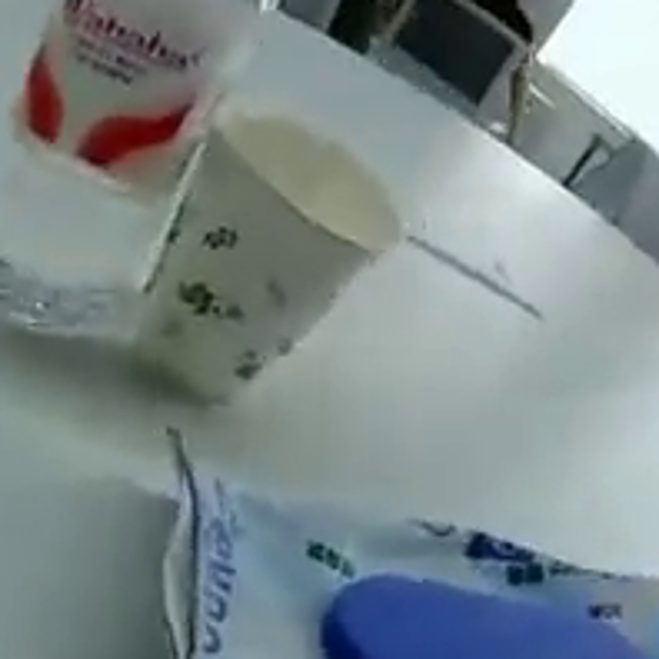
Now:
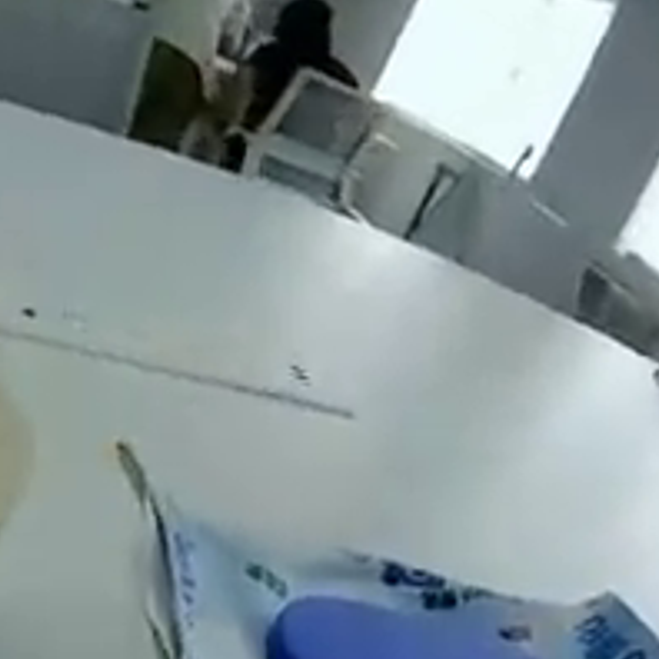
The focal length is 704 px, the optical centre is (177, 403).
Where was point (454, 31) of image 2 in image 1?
[627, 8]
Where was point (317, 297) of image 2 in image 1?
[504, 213]
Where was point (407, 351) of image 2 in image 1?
[577, 279]
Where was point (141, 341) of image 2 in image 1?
hidden
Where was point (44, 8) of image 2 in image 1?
out of view
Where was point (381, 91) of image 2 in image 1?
[546, 51]
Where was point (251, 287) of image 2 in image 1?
[452, 188]
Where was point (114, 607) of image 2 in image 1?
[377, 396]
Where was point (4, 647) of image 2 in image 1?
[296, 402]
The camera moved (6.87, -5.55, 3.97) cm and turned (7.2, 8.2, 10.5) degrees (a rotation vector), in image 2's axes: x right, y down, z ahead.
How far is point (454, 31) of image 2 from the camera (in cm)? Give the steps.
Match in image 1: (627, 8)
Lens distortion: too large to triangulate
Estimated depth ≈ 353.5 cm
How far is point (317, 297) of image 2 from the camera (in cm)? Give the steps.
Match in image 1: (504, 213)
Lens distortion: too large to triangulate
Estimated depth ≈ 66.0 cm
